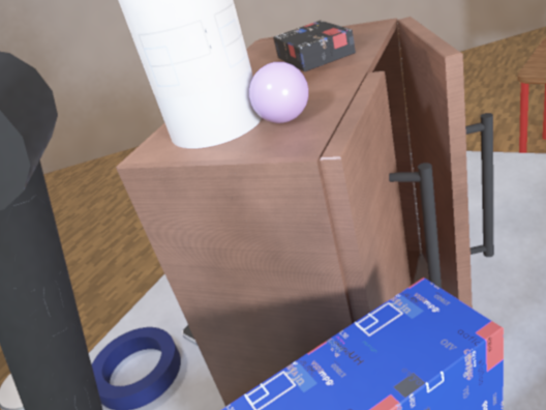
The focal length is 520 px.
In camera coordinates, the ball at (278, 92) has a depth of 358 mm.
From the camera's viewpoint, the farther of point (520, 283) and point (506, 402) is point (520, 283).
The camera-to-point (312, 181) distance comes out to 332 mm.
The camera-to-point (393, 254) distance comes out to 465 mm.
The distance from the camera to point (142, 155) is 400 mm.
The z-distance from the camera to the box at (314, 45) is 464 mm.
